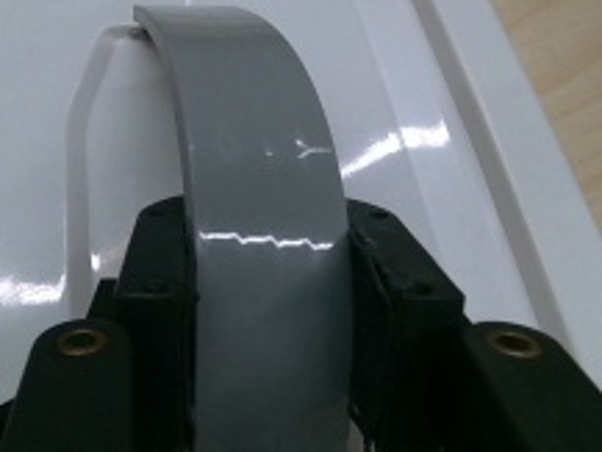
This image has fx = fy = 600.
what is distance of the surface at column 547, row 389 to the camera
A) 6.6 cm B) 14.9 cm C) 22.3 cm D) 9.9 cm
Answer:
A
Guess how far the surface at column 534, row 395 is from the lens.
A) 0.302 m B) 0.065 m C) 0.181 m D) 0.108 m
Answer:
B
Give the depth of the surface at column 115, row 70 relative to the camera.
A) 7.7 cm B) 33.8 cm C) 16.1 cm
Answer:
C
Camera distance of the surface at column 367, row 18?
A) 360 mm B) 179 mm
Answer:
B
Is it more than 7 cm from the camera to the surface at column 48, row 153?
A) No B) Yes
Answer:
B
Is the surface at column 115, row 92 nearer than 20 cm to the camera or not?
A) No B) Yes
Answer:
B
